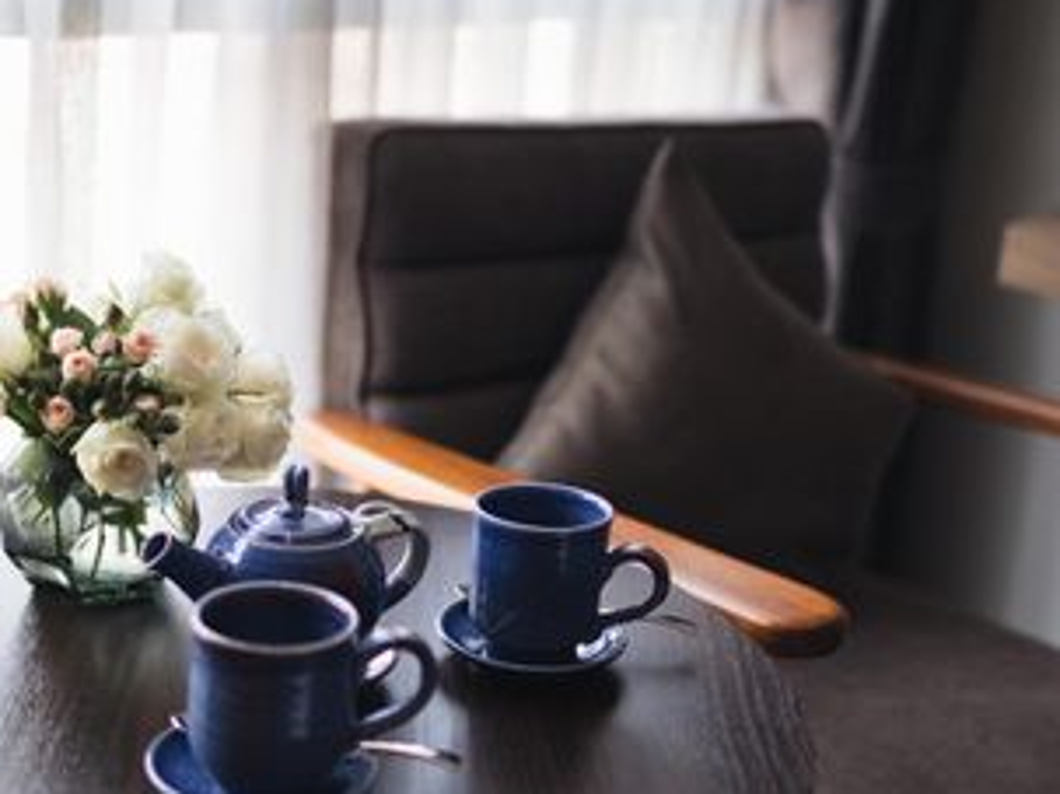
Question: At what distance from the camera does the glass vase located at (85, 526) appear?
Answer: 5.0 ft

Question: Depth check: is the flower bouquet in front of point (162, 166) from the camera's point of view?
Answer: yes

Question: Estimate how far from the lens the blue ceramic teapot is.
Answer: 4.7 ft

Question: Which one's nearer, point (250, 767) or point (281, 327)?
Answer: point (250, 767)

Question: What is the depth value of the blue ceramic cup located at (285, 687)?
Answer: 4.2 ft

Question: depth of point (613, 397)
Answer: 6.7 ft

